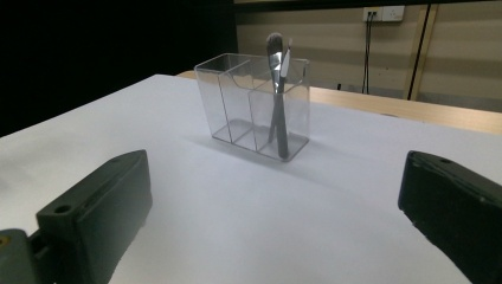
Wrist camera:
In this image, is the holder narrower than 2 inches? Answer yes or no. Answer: no
